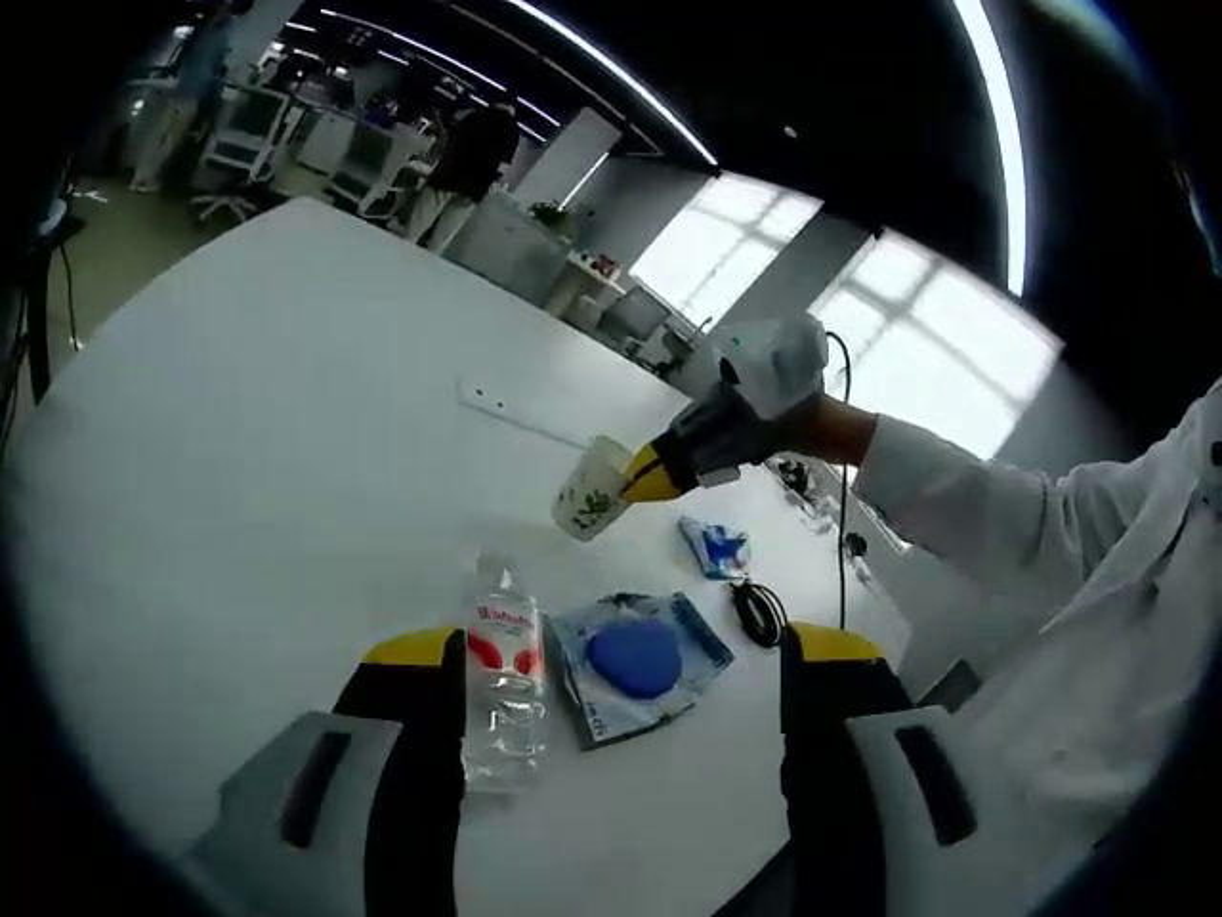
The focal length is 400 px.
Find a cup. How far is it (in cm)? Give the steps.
Position in the image: (587, 505)
Endpoints: (570, 533), (625, 448)
Span in pixels = sqrt((625 - 570)**2 + (533 - 448)**2) = 101 px
Real span ~ 9.2 cm
Depth = focal length * real span / span in pixels = 400 * 9.2 / 101 = 36.4 cm
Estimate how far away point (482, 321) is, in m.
0.690
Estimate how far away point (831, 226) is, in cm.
269.5
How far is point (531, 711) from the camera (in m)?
0.178
